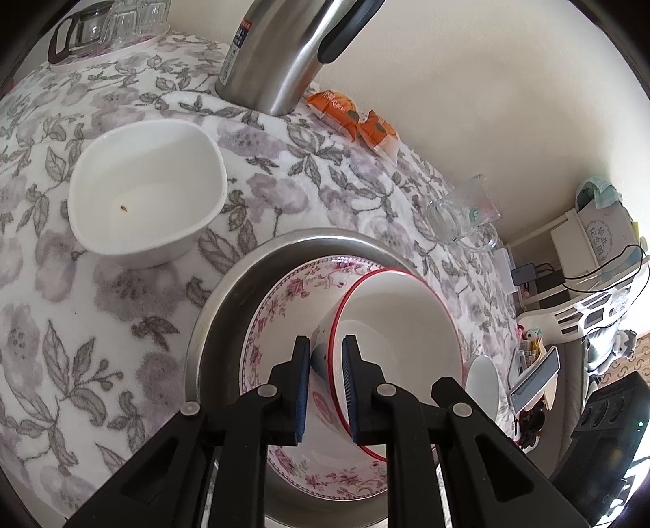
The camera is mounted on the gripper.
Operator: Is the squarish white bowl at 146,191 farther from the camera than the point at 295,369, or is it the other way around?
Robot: The squarish white bowl at 146,191
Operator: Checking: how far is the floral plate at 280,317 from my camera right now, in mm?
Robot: 159 millimetres
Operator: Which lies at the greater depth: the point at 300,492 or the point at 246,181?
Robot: The point at 246,181
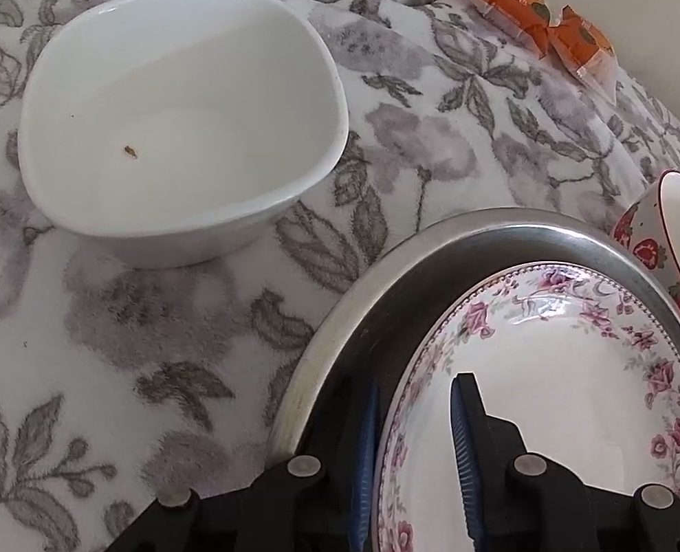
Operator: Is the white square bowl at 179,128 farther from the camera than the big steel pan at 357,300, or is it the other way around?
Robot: The white square bowl
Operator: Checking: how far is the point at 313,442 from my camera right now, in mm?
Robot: 95 millimetres
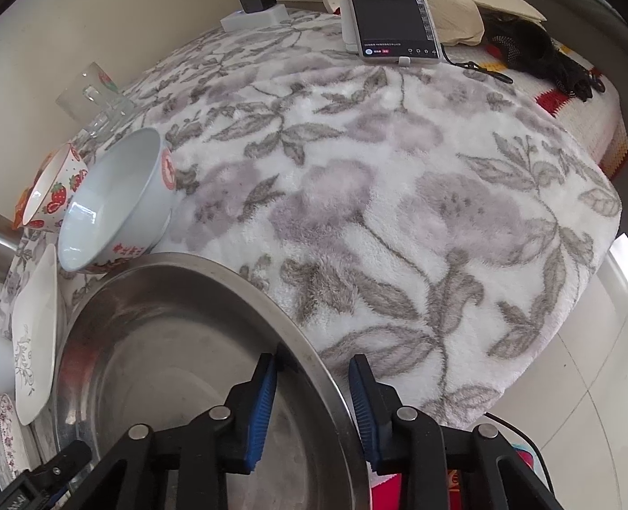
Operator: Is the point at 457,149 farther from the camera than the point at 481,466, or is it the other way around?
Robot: The point at 457,149
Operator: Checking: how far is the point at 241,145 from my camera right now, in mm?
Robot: 195 millimetres
